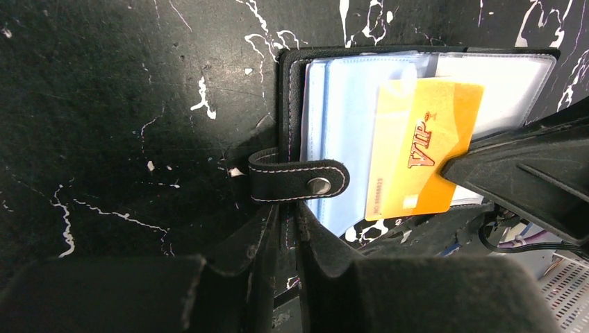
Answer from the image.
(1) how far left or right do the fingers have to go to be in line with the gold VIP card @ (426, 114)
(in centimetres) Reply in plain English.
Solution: The left/right displacement of the gold VIP card relative to the tool tip is 7.1cm right.
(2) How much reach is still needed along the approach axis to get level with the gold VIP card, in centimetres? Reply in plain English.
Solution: The along-axis distance from the fingertips to the gold VIP card works out to 3.5cm.
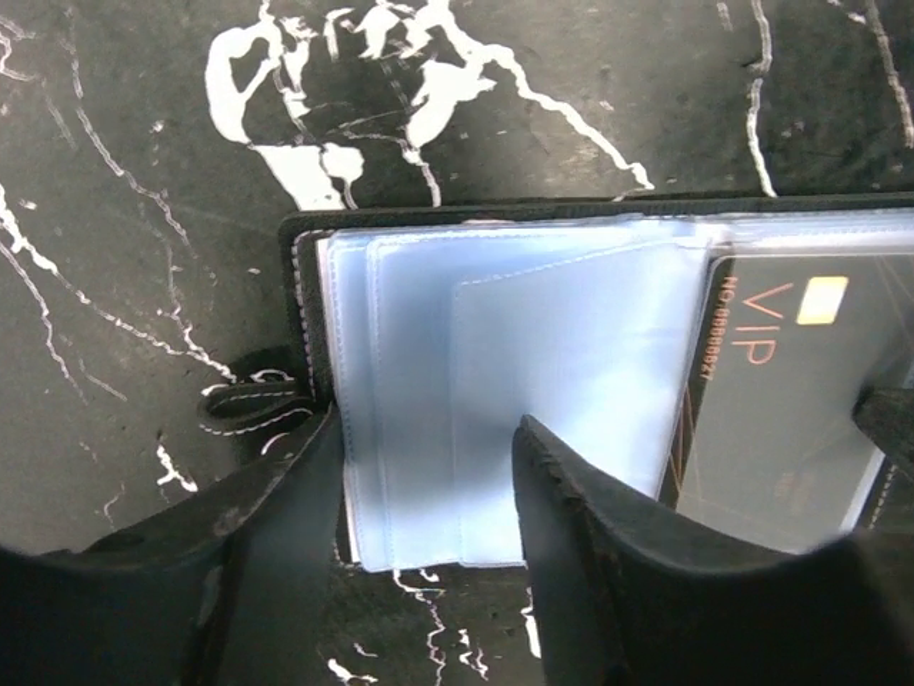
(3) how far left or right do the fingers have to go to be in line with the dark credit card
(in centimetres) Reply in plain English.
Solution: The left/right displacement of the dark credit card relative to the tool tip is 8.8cm right.
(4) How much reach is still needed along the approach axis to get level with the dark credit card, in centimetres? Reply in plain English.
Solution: The along-axis distance from the fingertips to the dark credit card works out to 0.9cm.
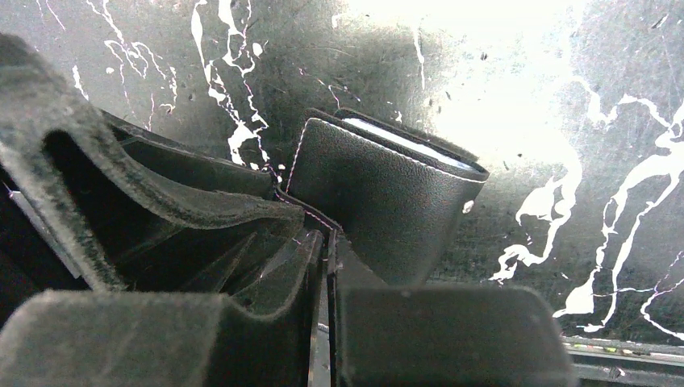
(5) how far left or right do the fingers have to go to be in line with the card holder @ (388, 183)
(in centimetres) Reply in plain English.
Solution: The left/right displacement of the card holder relative to the tool tip is 2.7cm right.
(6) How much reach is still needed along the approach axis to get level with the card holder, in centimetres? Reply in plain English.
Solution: The along-axis distance from the fingertips to the card holder works out to 1.4cm.
